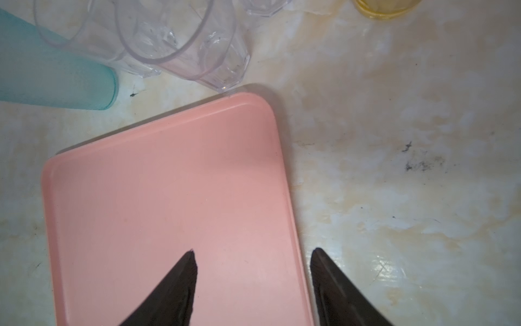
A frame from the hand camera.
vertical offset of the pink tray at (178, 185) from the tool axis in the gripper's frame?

Down: 42 millimeters

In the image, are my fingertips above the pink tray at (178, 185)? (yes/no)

No

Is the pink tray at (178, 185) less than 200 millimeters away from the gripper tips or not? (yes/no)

Yes

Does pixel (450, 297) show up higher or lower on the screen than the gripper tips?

Lower

